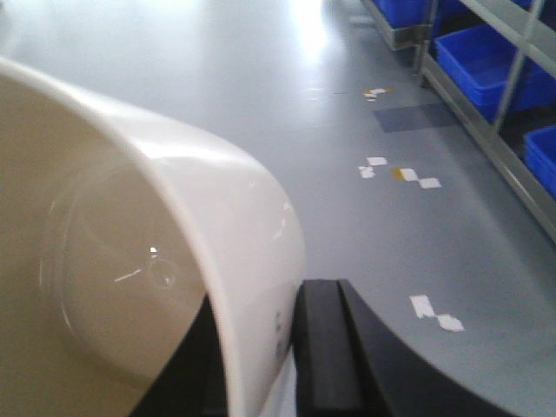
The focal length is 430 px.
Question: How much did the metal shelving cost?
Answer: The photo can't show what the shelving cost.

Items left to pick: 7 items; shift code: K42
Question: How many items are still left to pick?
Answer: 7 items

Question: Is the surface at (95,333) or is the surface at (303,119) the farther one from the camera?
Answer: the surface at (303,119)

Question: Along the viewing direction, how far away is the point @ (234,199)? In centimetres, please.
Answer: ~10 cm

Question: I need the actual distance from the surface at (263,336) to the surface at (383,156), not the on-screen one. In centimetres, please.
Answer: ~163 cm

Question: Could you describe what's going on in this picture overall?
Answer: A smooth grey floor stretches away, with small pieces of white and yellowish tape or markings on it. A large, pale, rounded object fills the left side up close, with dark gripper-like parts at the bottom. Blue bins sit on metal shelving at the upper right.

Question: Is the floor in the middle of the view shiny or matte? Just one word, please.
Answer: Shiny

